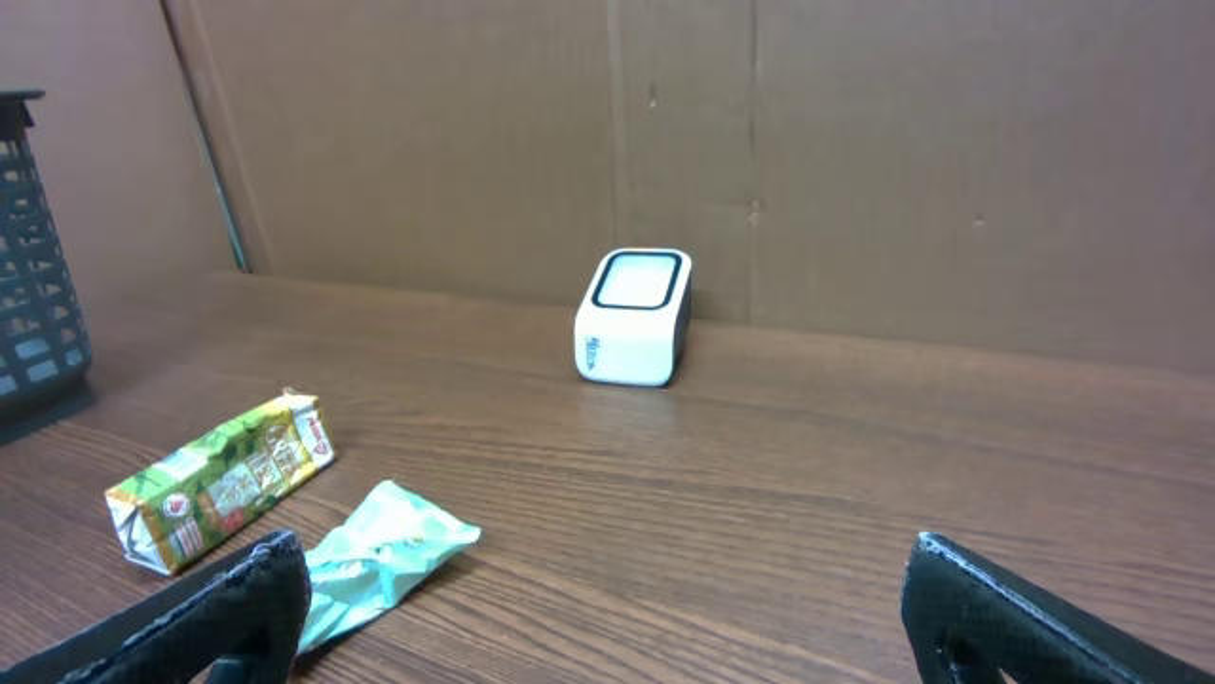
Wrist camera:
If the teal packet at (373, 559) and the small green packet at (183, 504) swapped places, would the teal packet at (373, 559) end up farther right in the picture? no
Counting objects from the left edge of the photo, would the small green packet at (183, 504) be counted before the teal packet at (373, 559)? yes
